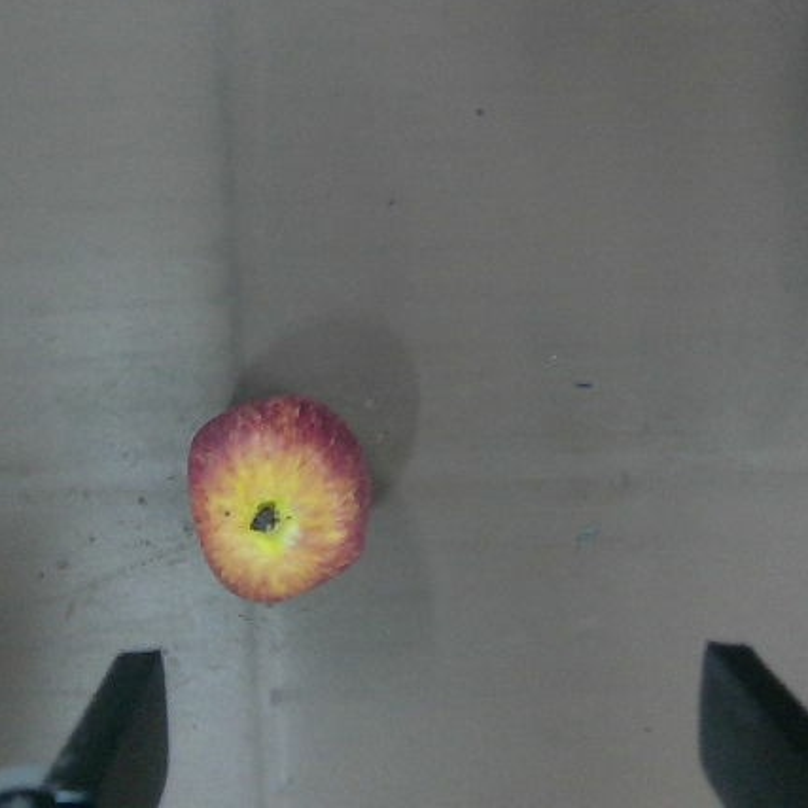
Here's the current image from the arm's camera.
<question>Teleop check — nudging the hand 6.9 cm forward, would it still be short of the apple @ (279, 498)?</question>
<answer>Yes</answer>
<question>Is the robot's tool lined up with the apple @ (279, 498), allowing 2 cm of error?</question>
<answer>No</answer>
